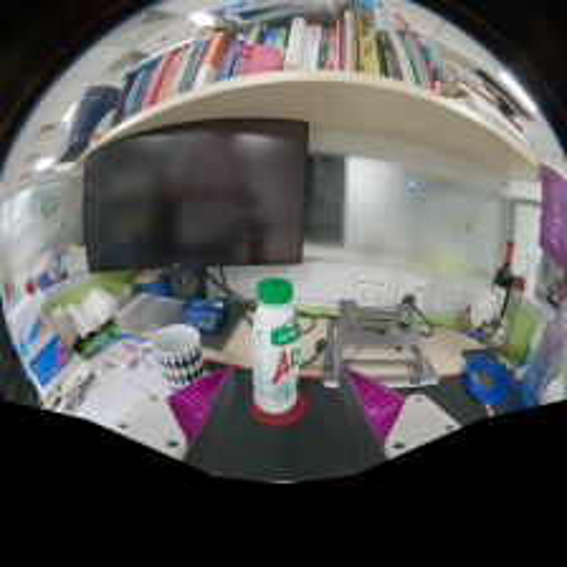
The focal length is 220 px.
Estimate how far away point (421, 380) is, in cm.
32.6
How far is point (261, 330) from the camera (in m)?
0.25
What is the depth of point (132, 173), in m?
0.35
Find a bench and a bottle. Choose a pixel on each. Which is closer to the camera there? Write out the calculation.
Bench: at (431, 360), depth ≈ 38.4 cm
Bottle: at (279, 353), depth ≈ 25.6 cm
Compare the depths: 25.6 < 38.4
Answer: bottle
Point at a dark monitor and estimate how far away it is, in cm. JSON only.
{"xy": [196, 193], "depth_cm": 40.4}
